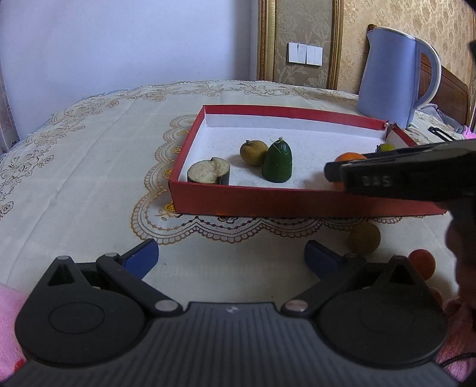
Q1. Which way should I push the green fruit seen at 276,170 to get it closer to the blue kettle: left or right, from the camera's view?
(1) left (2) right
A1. 2

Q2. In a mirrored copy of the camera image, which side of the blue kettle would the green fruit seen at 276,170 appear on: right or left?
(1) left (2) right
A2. 2

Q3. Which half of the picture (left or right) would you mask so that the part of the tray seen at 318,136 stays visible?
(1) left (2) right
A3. 1

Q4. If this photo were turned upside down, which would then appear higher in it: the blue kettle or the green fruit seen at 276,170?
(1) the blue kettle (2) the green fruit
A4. 2

